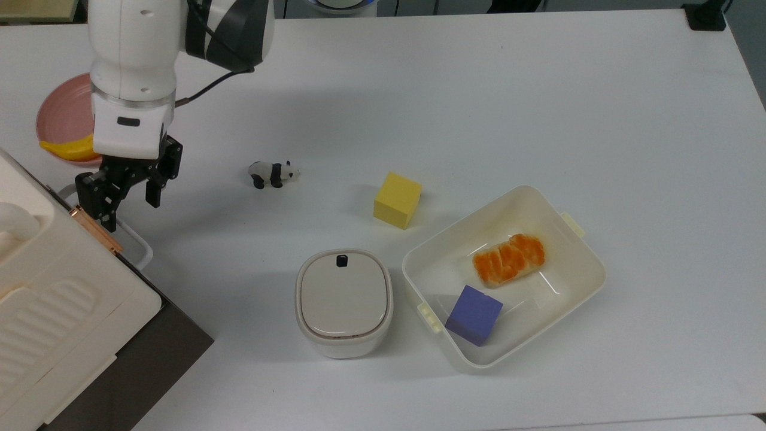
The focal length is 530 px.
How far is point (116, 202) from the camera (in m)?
0.675
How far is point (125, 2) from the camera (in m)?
0.490
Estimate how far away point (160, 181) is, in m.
0.725
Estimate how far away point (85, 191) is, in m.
0.630
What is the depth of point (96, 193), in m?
0.632
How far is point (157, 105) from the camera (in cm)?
57.9
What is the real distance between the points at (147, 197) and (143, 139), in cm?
22.4
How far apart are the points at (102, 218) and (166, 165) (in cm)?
11.1
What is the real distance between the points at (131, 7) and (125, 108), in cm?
11.3
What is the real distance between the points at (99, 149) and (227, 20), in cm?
19.4
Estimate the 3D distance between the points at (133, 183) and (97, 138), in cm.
13.5
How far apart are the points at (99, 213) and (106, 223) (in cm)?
3.8
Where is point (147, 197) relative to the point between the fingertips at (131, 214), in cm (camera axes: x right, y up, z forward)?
1.3, 2.4, 2.2
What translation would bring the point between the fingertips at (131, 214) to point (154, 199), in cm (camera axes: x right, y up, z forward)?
2.4, 2.0, 1.7
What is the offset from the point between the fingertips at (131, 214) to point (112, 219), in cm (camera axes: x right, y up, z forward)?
-0.3, -0.8, -4.5
